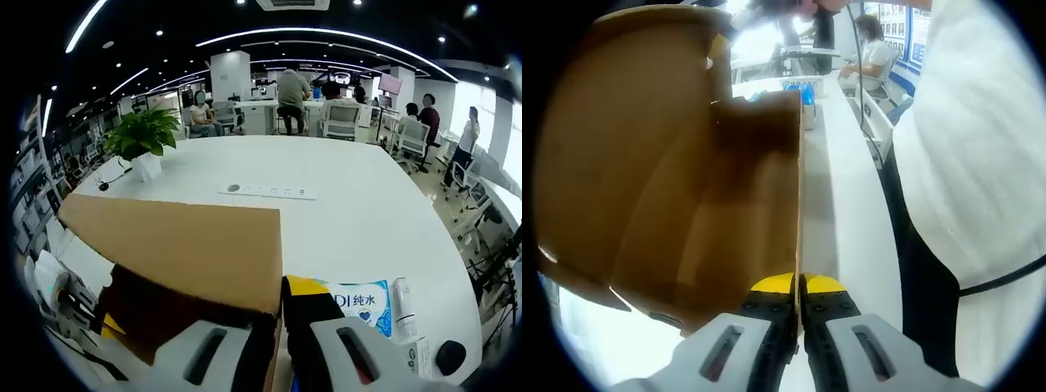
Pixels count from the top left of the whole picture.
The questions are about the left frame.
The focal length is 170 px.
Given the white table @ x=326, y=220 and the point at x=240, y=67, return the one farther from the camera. point at x=240, y=67
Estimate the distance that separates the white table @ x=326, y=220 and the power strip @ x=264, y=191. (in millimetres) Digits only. 200
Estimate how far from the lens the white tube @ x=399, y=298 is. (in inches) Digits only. 7.5
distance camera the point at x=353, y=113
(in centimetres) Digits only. 176.8
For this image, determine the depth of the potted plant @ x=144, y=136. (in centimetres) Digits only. 48.5
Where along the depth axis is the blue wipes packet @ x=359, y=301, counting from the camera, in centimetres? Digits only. 17.4
